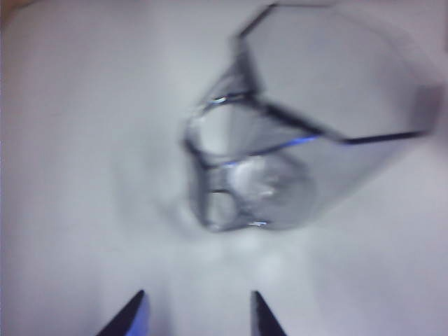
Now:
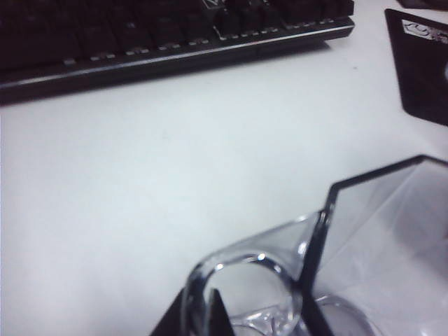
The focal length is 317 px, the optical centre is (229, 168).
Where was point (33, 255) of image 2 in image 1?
[182, 89]
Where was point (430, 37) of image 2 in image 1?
out of view
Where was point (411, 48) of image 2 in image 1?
out of view
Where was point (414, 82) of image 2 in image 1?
out of view
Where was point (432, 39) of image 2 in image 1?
out of view
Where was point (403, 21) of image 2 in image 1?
out of view
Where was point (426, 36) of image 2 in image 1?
out of view
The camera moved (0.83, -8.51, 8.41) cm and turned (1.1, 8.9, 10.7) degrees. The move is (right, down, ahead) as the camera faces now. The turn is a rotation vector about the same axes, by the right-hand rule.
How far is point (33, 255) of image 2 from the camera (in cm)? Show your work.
In image 1: (182, 89)
Lens distortion: small
Corrected for the turn = (182, 89) rotated by (-1.1, -8.9, -10.7) degrees = (117, 108)
Parallax in y = 108 - 255 = -147 px
Pixels from centre = 108 - 168 = -60 px
Depth = (focal length * move down - pixels from centre * move ahead) / parallax = (317 * (-8.51) - (-60) * 8.41) / (-147) = (-2697.67 - (-504.6)) / (-147) = -2193.07 / (-147) = 14.9 cm
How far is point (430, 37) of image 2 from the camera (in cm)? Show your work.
In image 1: out of view, so can't triangulate
Estimated depth ~ 33.6 cm
